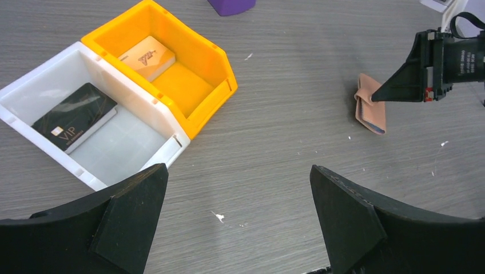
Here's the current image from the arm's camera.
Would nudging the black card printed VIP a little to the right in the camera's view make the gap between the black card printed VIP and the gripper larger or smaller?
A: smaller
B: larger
A
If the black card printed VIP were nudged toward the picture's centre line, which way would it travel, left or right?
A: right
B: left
A
